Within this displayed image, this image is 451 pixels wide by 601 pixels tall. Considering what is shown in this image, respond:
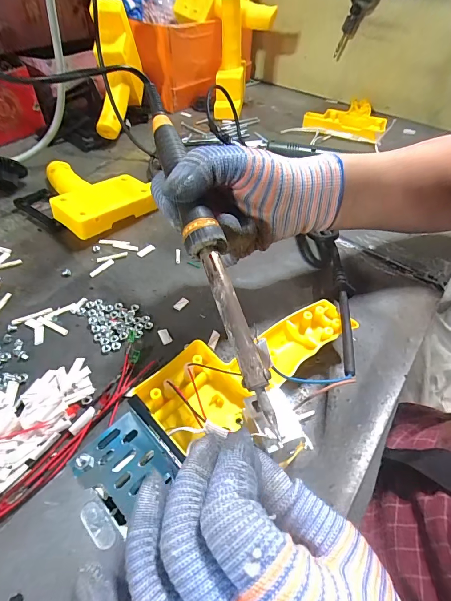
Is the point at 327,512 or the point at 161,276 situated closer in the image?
the point at 327,512

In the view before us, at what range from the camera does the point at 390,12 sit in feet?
1.823

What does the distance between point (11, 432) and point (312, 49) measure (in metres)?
0.783

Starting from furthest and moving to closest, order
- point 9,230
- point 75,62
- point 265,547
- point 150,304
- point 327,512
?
point 75,62
point 9,230
point 150,304
point 327,512
point 265,547

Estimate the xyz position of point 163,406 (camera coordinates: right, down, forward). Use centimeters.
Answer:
(-4.3, 7.3, 23.5)

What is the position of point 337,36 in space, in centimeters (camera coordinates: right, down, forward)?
(21.0, -49.5, 63.3)

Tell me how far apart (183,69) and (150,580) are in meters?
0.657

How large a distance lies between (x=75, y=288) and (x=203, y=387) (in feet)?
0.509

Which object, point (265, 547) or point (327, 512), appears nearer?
point (265, 547)

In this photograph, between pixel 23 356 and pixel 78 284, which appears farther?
pixel 78 284

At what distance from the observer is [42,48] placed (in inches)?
20.36

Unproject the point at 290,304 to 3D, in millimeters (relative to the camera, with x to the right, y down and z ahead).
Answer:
(59, 3, 314)

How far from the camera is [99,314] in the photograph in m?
0.289

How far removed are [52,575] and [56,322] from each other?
174 millimetres

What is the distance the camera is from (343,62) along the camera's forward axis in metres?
0.623

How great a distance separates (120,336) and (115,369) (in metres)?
0.029

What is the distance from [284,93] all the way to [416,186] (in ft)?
1.741

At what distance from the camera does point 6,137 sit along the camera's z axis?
18.87 inches

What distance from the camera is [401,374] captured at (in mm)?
272

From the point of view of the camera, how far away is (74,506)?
18.2cm

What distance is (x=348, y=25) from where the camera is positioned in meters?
0.576

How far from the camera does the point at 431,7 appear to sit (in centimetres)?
53.3

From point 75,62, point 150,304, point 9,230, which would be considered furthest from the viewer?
point 75,62
